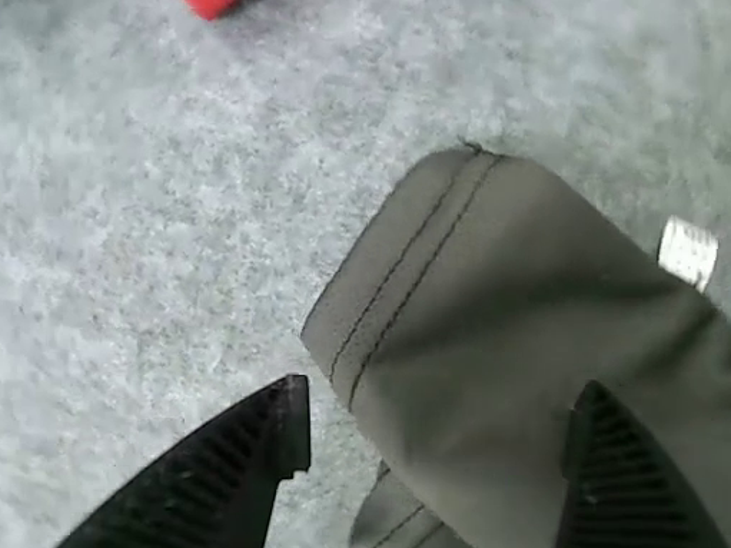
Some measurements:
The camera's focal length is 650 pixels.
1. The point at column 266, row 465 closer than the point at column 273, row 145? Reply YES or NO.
YES
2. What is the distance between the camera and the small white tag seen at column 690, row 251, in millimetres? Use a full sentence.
The range from the camera to the small white tag seen at column 690, row 251 is 163 mm.
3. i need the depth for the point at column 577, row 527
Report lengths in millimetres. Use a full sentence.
The point at column 577, row 527 sits 89 mm from the camera.
